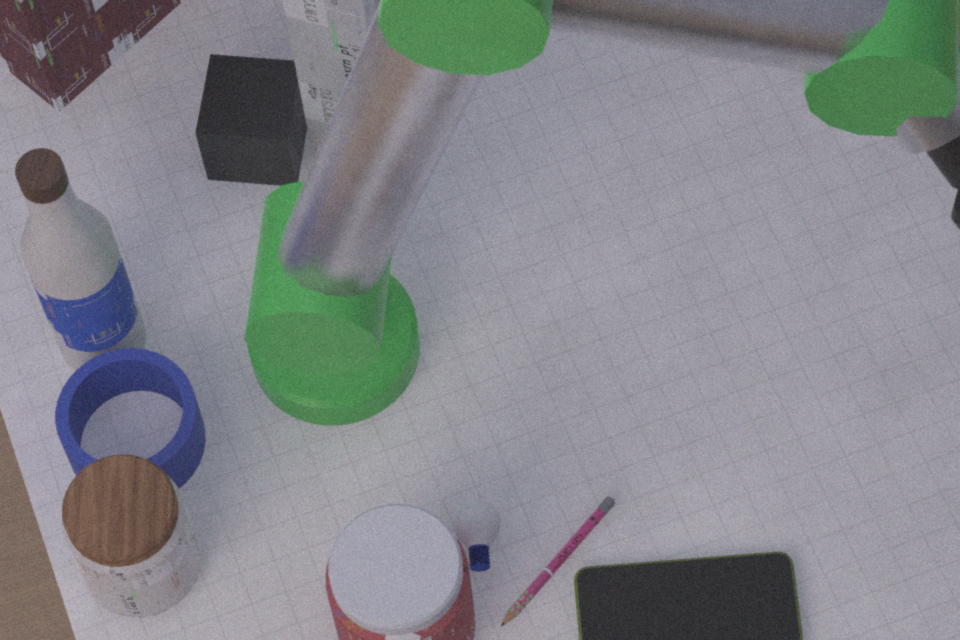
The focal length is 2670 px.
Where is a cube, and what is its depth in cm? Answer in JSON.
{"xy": [251, 121], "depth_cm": 183.8}
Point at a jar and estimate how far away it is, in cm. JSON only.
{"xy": [130, 536], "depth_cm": 166.2}
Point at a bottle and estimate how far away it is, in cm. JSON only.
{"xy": [75, 264], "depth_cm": 169.4}
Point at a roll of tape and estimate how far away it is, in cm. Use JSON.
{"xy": [126, 378], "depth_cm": 180.1}
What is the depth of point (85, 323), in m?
1.753
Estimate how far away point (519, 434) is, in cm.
179.2
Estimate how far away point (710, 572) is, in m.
1.732
